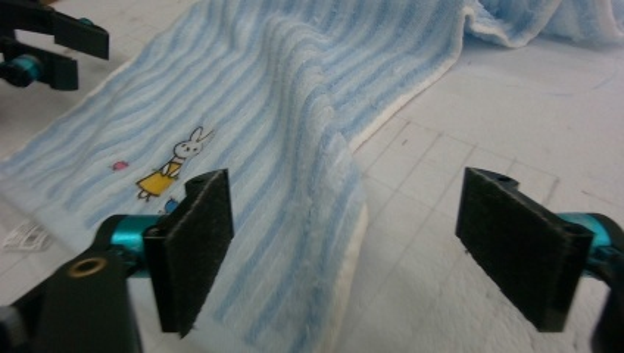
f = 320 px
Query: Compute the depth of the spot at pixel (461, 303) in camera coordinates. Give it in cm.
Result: 12.3 cm
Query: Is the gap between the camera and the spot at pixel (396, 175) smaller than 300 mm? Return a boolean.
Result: true
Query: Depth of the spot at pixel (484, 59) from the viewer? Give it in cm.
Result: 21.6 cm
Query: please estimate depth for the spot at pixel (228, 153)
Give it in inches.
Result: 7.6 in
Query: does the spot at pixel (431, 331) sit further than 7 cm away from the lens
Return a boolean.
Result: true
